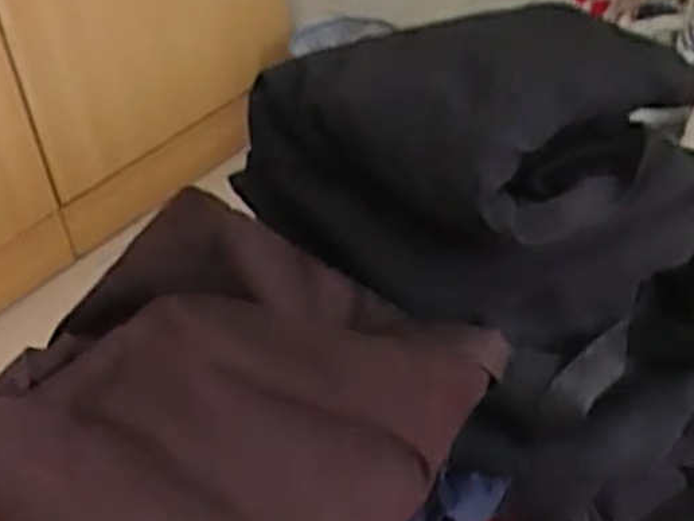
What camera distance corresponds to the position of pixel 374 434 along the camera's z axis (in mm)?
675

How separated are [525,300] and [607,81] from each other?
0.191 metres

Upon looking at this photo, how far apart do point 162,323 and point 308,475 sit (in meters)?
0.155

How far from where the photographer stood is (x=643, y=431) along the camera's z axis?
0.760 meters

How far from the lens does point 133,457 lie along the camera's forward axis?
0.663 meters

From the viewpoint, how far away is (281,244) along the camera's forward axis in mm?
770

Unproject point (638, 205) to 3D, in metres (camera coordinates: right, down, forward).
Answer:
(0.237, -0.045, 0.776)

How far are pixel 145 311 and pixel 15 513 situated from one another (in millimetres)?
173

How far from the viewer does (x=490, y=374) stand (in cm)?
72.0

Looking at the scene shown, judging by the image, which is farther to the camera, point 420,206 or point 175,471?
point 420,206

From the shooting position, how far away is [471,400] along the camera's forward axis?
69.6cm

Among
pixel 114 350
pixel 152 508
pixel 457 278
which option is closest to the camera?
pixel 152 508

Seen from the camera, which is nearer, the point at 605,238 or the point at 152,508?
the point at 152,508

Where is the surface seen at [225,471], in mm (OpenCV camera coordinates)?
(-84, 145, 656)

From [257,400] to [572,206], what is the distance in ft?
0.910

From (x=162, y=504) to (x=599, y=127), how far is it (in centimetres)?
45.0

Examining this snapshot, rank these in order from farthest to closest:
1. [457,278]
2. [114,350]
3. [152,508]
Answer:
1. [457,278]
2. [114,350]
3. [152,508]

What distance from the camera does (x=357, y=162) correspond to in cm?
74.6

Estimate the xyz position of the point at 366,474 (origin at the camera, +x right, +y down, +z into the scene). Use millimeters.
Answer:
(14, 150, 666)

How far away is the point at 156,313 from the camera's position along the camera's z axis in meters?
0.713

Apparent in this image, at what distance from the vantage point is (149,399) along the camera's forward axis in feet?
2.215

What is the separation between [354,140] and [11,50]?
109.4cm

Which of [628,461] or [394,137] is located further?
[628,461]
